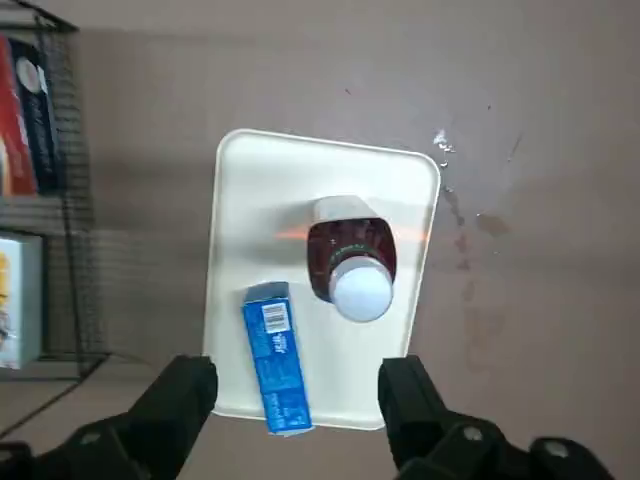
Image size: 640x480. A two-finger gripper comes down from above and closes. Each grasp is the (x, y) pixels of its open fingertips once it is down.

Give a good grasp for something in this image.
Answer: [[251, 362], [311, 353]]

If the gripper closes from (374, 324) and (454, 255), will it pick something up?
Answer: No

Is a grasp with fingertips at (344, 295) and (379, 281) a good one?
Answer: No

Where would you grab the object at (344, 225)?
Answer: [[301, 281], [411, 268]]

